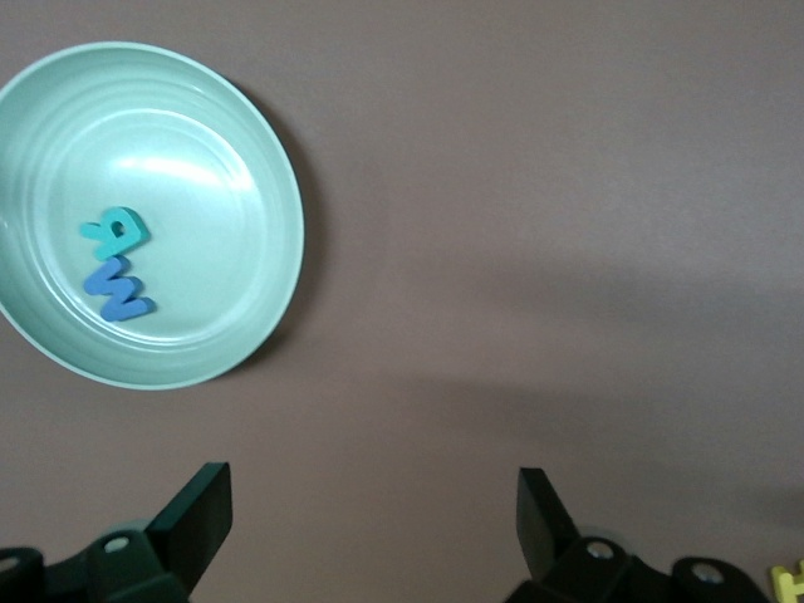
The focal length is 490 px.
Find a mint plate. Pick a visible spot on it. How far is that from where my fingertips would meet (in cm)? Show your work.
Where the fingertips would meet: at (375, 490), depth ~ 16.4 cm
Mint plate: at (270, 163), depth ~ 28.3 cm
Ahead = object depth - fingertip depth = 28.3 - 16.4 = 11.9 cm
Right of the fingertips ~ -6.9 cm
Down from the fingertips ~ -14.6 cm
Distance = sqrt(ahead**2 + right**2 + down**2) = sqrt(11.9**2 + (-6.9)**2 + (-14.6)**2) = 20.1 cm
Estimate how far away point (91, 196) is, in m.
0.299
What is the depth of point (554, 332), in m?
0.319
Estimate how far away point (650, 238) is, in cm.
30.6
